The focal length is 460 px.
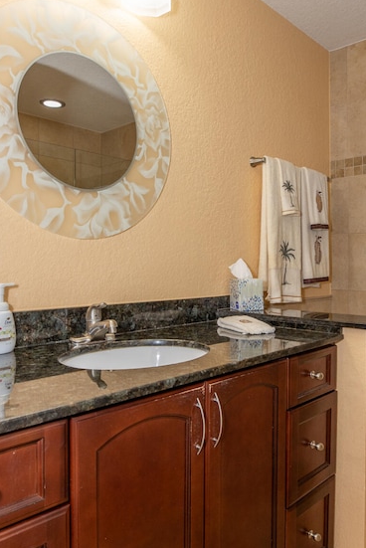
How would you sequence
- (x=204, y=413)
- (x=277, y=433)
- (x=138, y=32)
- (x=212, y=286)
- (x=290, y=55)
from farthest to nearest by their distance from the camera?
(x=290, y=55) > (x=212, y=286) > (x=138, y=32) > (x=277, y=433) > (x=204, y=413)

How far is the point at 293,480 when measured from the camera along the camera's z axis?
1.38 metres

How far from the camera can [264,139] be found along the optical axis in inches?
85.2

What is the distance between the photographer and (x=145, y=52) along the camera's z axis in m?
1.64

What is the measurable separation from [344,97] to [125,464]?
242 centimetres

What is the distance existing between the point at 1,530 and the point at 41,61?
120 centimetres

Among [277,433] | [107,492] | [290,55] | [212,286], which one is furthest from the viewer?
[290,55]

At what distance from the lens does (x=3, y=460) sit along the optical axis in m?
0.76

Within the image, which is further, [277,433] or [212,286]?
[212,286]

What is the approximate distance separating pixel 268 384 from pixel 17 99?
107cm

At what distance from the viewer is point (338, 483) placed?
63.4 inches

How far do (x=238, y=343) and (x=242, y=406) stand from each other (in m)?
0.25

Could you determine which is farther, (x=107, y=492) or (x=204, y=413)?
(x=204, y=413)

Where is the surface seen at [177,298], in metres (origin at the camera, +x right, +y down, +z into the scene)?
(-0.02, 0.09, 1.77)

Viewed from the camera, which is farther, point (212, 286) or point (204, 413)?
point (212, 286)

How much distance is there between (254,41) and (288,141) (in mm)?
511

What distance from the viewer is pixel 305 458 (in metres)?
1.43

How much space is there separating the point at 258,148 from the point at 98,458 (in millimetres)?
1644

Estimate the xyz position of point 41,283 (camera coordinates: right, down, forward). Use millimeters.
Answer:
(-414, 28, 1382)

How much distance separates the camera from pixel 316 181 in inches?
93.6

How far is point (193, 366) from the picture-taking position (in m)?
1.11

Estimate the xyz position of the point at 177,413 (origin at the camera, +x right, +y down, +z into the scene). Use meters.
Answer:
(-0.01, 0.31, 1.03)

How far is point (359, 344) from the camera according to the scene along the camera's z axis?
1.52 m
